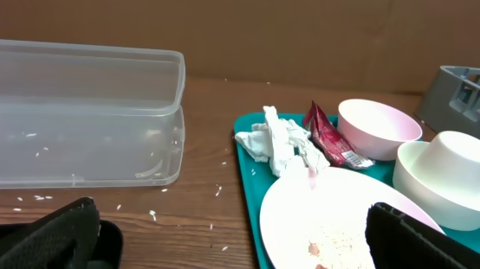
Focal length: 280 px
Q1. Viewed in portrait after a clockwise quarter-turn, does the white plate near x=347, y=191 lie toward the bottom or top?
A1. Bottom

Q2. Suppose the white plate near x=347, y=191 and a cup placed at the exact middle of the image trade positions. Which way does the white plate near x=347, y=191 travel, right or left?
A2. Left

